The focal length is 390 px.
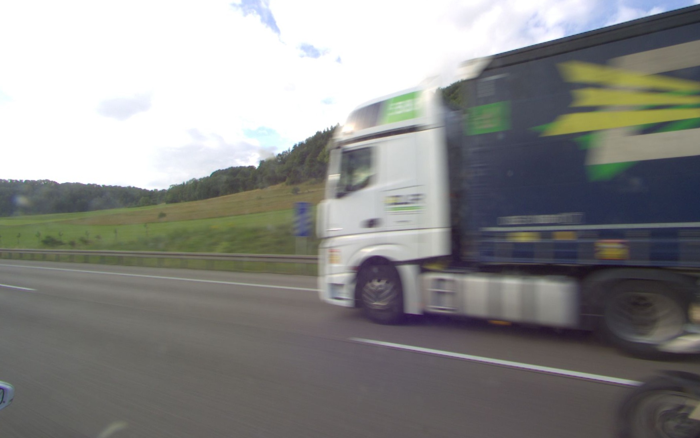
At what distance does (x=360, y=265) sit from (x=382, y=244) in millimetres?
571

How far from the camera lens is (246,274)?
51.5 feet

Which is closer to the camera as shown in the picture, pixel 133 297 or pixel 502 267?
pixel 502 267

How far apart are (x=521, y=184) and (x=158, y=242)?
95.2ft

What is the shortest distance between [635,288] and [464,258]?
2.14 metres

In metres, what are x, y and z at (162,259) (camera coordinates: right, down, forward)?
(-11.55, 2.42, 24.68)

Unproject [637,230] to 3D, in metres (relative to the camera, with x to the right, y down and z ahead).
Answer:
(3.44, 0.13, 4.59)

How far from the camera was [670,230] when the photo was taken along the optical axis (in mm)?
4545

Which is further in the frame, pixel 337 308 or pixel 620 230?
pixel 337 308

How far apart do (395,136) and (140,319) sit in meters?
5.49

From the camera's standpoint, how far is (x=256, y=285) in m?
12.2

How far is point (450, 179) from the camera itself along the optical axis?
19.7ft

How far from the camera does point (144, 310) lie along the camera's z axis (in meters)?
8.15

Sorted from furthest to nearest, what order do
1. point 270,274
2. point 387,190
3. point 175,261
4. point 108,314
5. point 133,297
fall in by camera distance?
1. point 175,261
2. point 270,274
3. point 133,297
4. point 108,314
5. point 387,190

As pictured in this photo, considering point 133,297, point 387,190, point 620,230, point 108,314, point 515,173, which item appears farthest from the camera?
point 133,297

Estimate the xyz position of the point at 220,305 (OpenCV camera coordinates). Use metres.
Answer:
(-2.85, 1.84, 8.76)

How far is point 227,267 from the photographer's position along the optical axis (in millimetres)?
19134

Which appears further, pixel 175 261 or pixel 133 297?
pixel 175 261

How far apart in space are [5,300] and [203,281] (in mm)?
4966

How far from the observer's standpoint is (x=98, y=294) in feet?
34.9

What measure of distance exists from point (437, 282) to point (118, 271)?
15.8 metres

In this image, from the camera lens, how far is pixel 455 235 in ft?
19.4

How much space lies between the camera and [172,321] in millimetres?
7105
